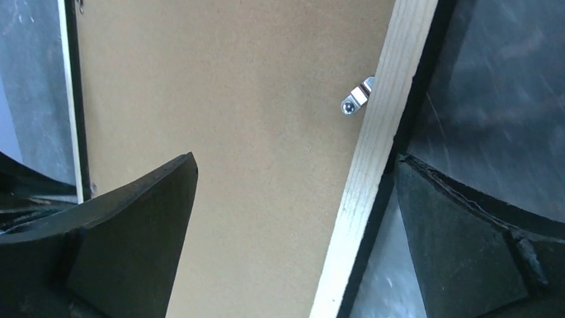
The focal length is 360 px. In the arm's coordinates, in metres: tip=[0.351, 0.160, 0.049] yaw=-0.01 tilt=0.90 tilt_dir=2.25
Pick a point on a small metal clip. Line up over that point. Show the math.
Small metal clip: at (356, 99)
Spot straight below the gripper: (340, 141)
Error right in the picture ~ 0.009 m
Error up in the picture ~ 0.022 m
Picture right, in the arm's axes = (cos(yaw), sin(yaw)) = (cos(-0.01), sin(-0.01)) = (1.000, -0.010)
Picture up, in the arm's axes = (-sin(yaw), cos(yaw)) = (0.010, 1.000)
Move = error right * picture right + error up * picture up = 0.009 * (1.000, -0.010) + 0.022 * (0.010, 1.000) = (0.009, 0.022) m
New position = tip + move = (0.351, 0.160) + (0.009, 0.022) = (0.360, 0.182) m
Length of the move = sqrt(0.009**2 + 0.022**2) = 0.024 m
Lined up before moving (within 0.02 m)? 0.024 >= 0.02, so no
